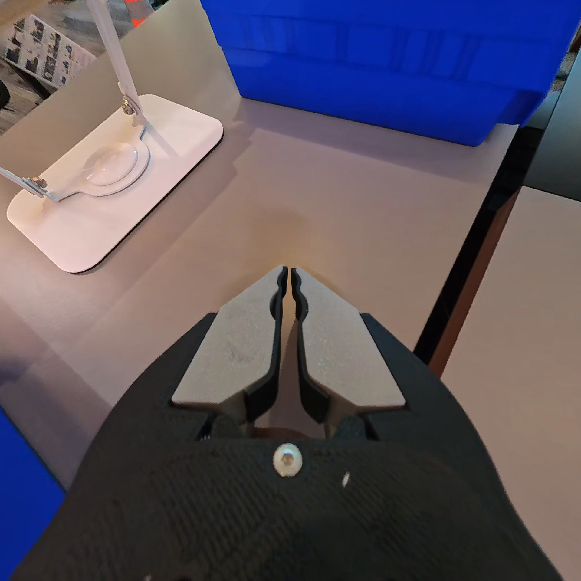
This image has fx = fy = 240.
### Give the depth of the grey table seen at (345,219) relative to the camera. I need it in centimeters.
21.1

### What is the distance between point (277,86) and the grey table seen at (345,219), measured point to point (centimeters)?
17.3

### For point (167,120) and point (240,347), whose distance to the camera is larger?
point (167,120)

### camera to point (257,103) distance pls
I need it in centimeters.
28.7

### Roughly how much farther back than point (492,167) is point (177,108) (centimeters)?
9.1

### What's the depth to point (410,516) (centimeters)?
4.3

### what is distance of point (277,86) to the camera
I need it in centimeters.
25.8

